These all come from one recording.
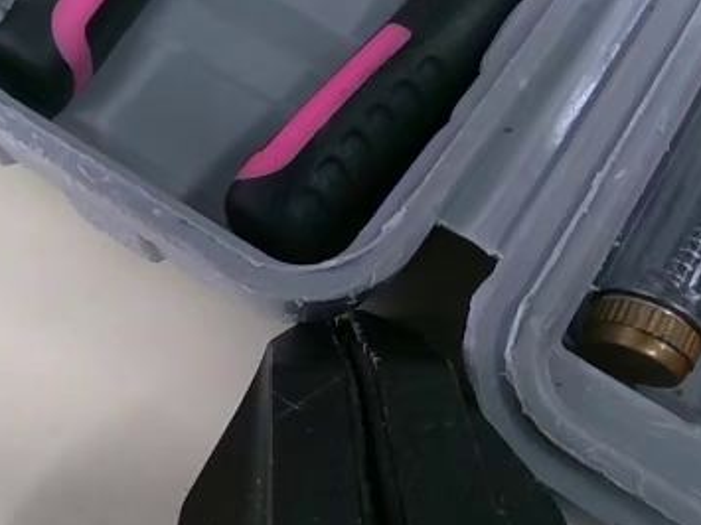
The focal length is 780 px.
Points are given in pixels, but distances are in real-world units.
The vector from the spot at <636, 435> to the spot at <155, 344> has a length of 57 millimetres.
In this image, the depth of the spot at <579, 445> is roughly 78 millimetres.
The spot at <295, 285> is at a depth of 84 millimetres.
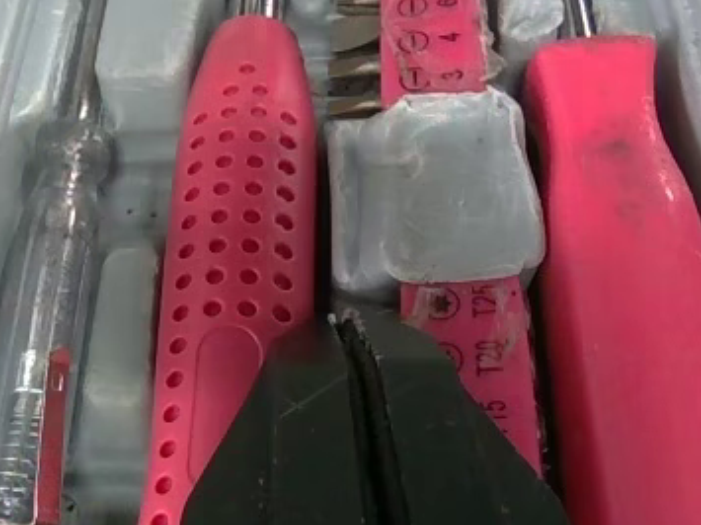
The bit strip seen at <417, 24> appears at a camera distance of 130 millimetres.
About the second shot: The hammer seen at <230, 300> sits 105 millimetres from the camera.
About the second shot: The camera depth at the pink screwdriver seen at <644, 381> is 100 millimetres.
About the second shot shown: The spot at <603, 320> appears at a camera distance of 104 millimetres.
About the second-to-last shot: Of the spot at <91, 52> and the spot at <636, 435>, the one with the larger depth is the spot at <91, 52>.
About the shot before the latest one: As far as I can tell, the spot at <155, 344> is 99 millimetres from the camera.
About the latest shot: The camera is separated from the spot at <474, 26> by 129 millimetres.
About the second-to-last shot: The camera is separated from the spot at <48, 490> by 94 millimetres.
